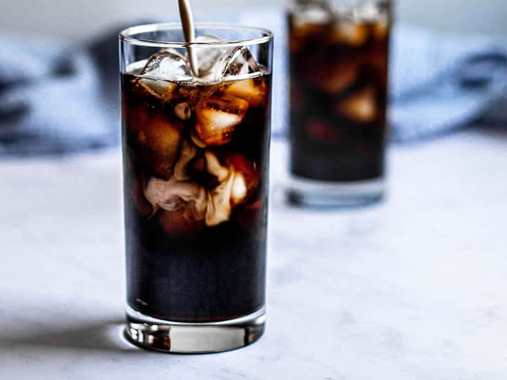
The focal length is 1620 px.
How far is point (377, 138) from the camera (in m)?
0.970
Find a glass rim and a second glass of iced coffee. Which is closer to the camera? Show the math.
Glass rim: at (162, 26), depth ≈ 75.3 cm
Second glass of iced coffee: at (339, 85), depth ≈ 96.3 cm
Depths: 75.3 < 96.3
Answer: glass rim
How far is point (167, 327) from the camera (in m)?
0.724
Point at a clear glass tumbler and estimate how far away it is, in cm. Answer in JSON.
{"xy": [197, 186], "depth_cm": 71.2}
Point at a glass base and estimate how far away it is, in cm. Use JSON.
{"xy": [192, 333], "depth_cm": 72.4}
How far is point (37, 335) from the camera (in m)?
0.743
